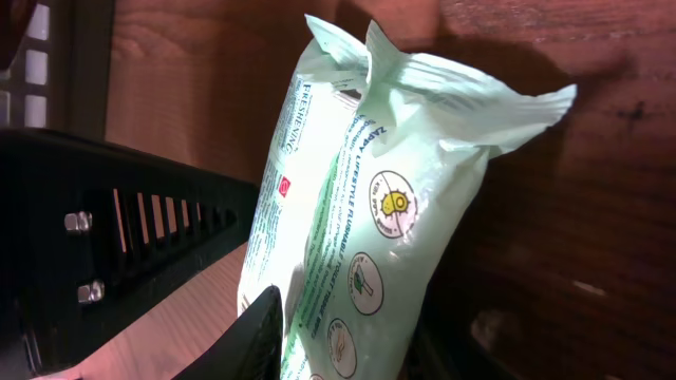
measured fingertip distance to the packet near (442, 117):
5.9cm
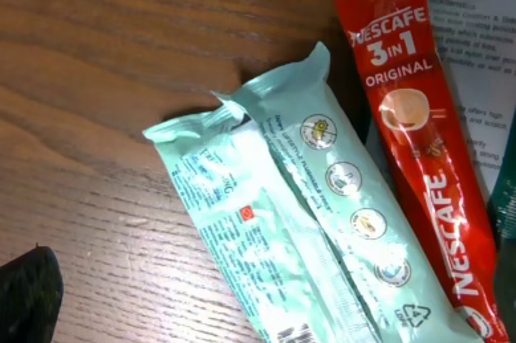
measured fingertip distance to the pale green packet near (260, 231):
7.2cm
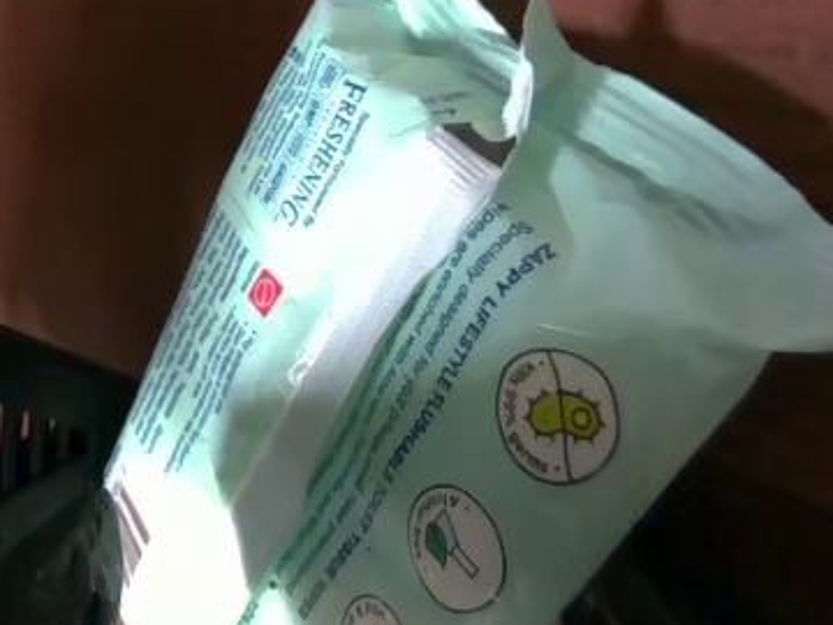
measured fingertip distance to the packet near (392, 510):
1.6cm
